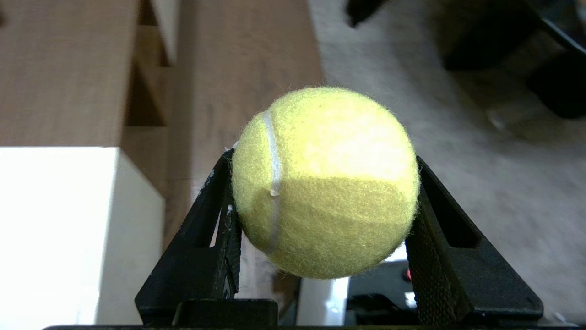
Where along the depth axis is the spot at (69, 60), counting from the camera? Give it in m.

Approximately 0.433 m.

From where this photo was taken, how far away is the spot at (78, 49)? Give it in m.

Approximately 0.441 m.

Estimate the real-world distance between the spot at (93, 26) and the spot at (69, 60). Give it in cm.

Approximately 6.9 cm.

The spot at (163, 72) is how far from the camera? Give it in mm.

Approximately 771 mm.

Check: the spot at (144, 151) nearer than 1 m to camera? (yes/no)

Yes.

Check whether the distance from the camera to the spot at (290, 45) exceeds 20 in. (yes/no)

Yes.

